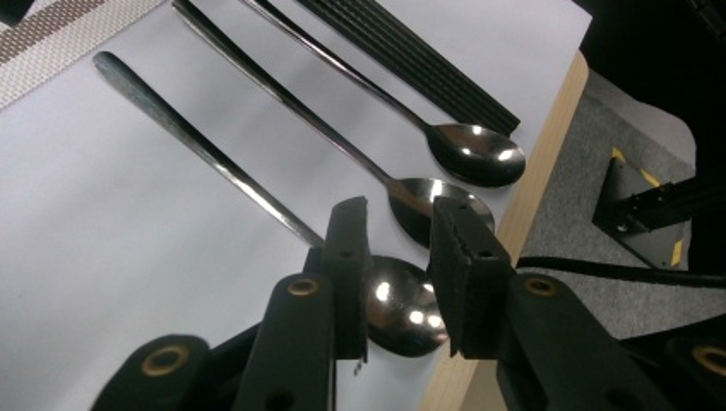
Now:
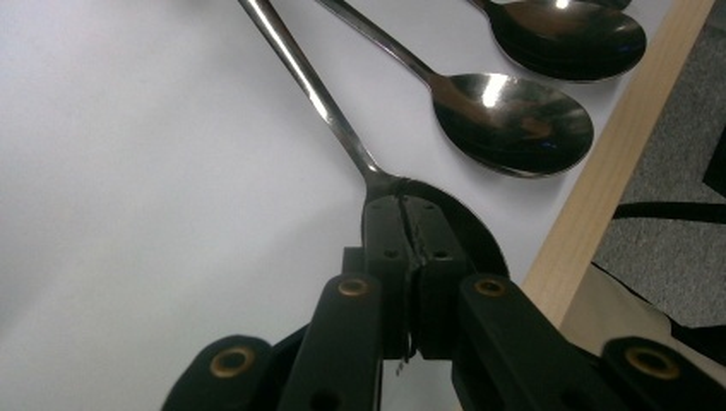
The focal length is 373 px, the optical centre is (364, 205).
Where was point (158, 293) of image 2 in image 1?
hidden
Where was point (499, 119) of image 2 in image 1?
[434, 213]
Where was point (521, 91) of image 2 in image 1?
[448, 193]
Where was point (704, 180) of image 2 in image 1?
[593, 221]
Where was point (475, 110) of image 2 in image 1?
[419, 205]
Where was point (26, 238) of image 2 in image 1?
[81, 312]
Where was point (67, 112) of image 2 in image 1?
[111, 208]
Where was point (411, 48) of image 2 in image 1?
[372, 157]
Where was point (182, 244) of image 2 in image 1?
[207, 311]
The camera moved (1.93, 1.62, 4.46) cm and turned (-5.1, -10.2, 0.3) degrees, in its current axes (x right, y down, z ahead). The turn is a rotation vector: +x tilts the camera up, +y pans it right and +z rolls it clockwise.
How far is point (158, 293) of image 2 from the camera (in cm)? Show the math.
Same point in image 1: hidden, so can't triangulate
Estimated depth ≈ 10.2 cm
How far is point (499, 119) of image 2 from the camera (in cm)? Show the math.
Same point in image 1: (434, 213)
Lens distortion: small
Corrected for the turn = (434, 213) rotated by (5.1, 10.2, -0.3) degrees = (506, 179)
Disparity in y = 179 - 119 = 60 px
Pixels from centre = 179 - 205 = -26 px
Depth = (focal length × move down - pixels from centre × move ahead) / disparity = (373 × 1.62 - (-26) × 4.46) / 60 = (604.26 - (-115.96)) / 60 = 720.22 / 60 = 12.0 cm
